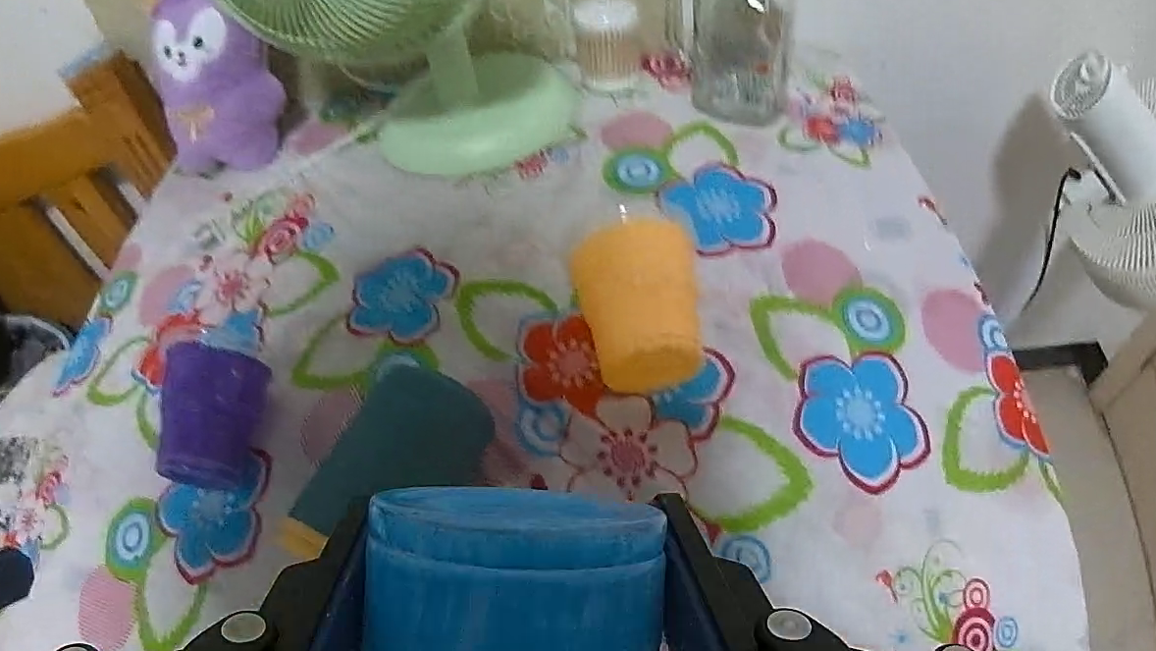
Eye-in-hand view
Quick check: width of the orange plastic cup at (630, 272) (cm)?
5.9 centimetres.
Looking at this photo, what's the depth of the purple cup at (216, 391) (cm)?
30.5 centimetres.
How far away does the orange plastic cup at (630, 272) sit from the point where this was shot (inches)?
11.5 inches.
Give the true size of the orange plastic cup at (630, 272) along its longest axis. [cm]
8.9 centimetres.
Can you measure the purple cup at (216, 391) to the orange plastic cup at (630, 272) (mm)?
230 millimetres.
